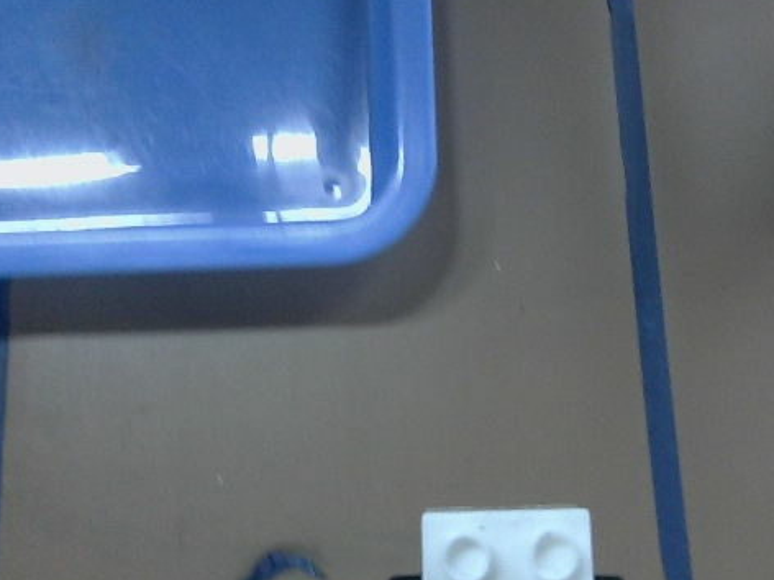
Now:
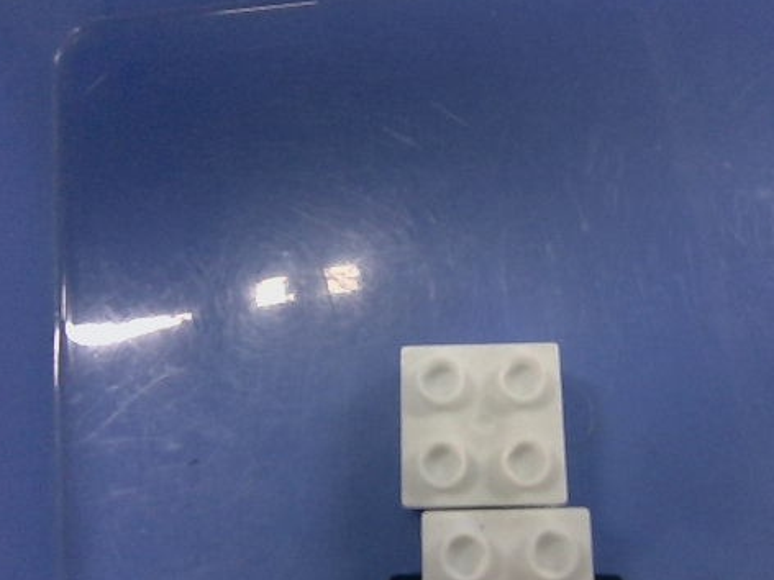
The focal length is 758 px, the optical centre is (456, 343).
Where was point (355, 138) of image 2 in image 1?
out of view
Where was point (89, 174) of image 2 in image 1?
out of view
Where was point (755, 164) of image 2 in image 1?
out of view
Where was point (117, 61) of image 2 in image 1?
out of view
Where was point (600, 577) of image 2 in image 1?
on the gripper
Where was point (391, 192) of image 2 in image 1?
out of view
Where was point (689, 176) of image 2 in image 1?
out of view
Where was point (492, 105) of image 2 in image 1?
out of view
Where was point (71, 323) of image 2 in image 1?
out of view
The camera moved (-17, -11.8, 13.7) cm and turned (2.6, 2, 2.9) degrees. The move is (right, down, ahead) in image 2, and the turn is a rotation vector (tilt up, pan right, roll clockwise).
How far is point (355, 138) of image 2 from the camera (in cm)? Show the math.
In image 1: out of view, so can't triangulate
Depth ≈ 18.6 cm
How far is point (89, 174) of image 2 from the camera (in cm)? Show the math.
In image 1: out of view, so can't triangulate
Depth ≈ 18.4 cm
